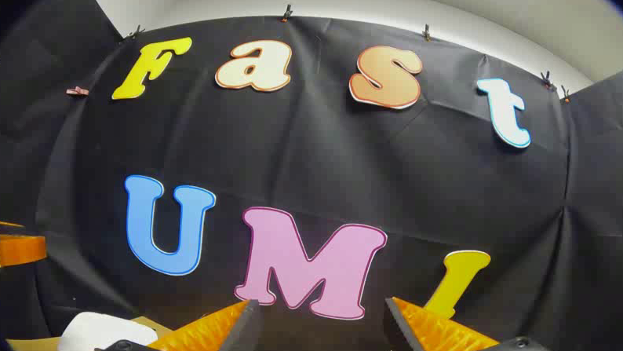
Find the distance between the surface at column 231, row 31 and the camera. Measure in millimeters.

Roughly 705 millimeters.

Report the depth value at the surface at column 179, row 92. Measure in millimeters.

Roughly 642 millimeters.

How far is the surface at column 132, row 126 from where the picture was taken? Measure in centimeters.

Roughly 60 centimeters.

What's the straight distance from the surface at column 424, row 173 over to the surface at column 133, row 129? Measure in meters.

Roughly 0.83 meters.

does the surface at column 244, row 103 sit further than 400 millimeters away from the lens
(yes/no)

Yes.

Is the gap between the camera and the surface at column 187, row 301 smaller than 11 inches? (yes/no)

No.

